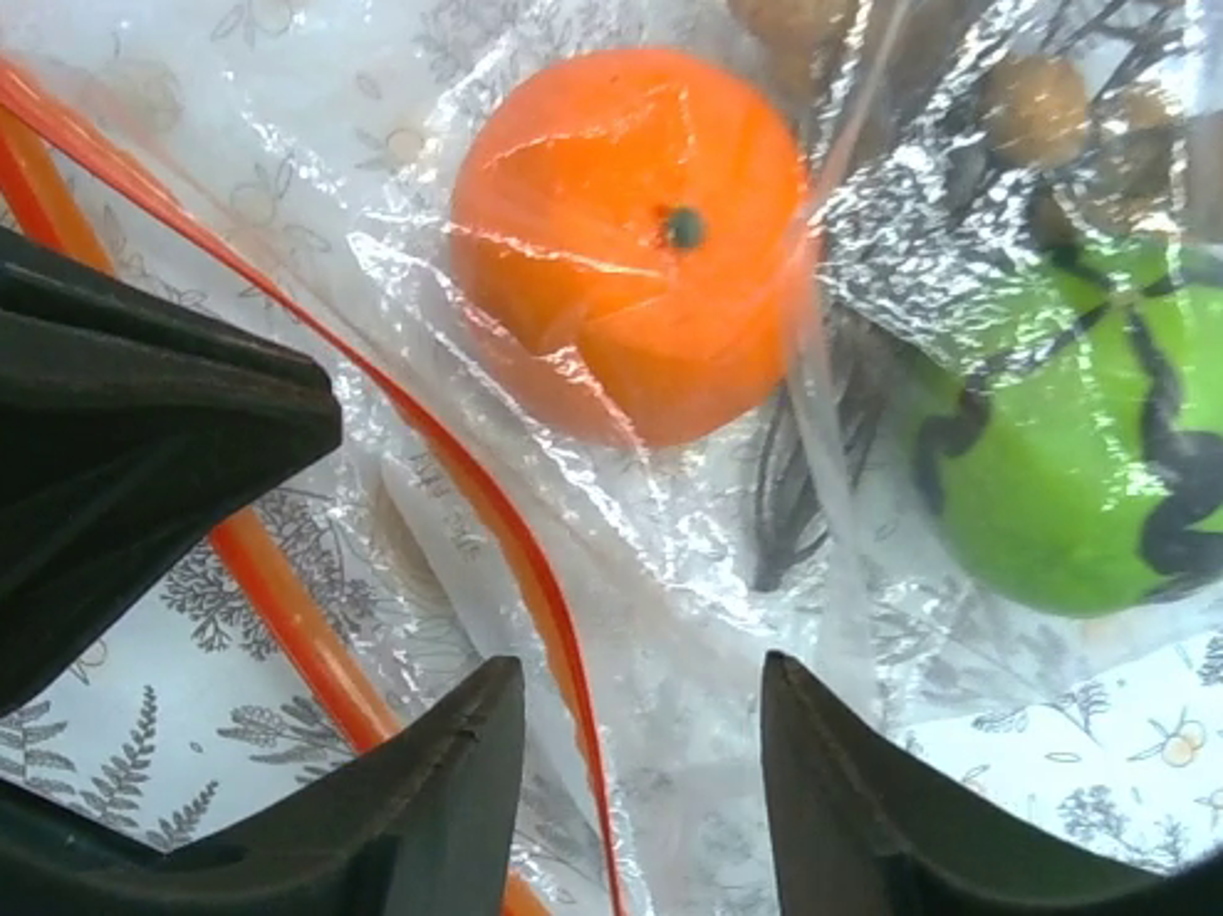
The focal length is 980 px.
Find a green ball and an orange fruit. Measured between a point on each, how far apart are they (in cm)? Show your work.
Green ball: pixel (1112, 414), depth: about 17.8 cm
Orange fruit: pixel (635, 253), depth: about 16.4 cm
Gap in the image plane: about 9.1 cm
Depth gap = 17.8 - 16.4 = 1.4 cm
Total distance = sqrt(gap in the image plane^2 + depth gap^2) = sqrt(9.1^2 + 1.4^2) = 9.2 cm
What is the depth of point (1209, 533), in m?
0.182
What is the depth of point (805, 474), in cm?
24.9
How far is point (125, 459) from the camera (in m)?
0.141
